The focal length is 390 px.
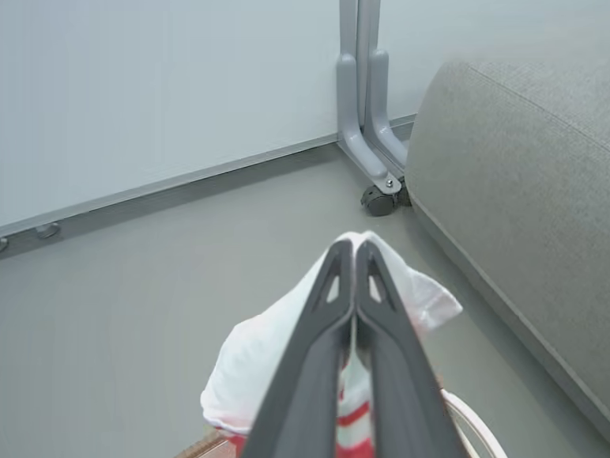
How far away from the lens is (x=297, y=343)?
73 millimetres

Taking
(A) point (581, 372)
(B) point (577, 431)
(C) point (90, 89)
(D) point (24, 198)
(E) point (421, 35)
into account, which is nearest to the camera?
(A) point (581, 372)

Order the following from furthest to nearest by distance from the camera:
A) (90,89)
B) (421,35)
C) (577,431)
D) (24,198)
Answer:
(421,35) > (24,198) > (90,89) > (577,431)

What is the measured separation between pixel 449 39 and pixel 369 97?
20.7cm

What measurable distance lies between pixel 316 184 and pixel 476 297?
394mm

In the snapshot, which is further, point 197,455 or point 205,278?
point 205,278

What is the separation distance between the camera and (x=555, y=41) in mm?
433

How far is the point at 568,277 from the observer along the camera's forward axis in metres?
0.361

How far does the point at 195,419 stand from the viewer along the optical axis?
514 millimetres

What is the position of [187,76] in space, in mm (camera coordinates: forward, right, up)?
(634, -184, 242)

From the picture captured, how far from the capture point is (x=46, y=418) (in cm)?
53.0

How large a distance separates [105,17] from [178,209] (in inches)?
14.00

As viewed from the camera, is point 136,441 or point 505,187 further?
point 136,441

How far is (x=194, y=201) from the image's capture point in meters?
0.811

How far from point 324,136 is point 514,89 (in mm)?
446

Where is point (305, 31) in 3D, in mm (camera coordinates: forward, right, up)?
(658, 2, 334)

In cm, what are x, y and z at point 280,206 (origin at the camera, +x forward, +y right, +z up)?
(78.5, -4.6, 4.6)

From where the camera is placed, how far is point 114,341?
60.3 centimetres

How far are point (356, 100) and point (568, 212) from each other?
50.6cm

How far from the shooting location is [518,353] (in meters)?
0.534

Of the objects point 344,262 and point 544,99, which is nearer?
point 344,262

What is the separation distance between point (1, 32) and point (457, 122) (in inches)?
23.09

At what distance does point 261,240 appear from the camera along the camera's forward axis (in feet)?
2.373
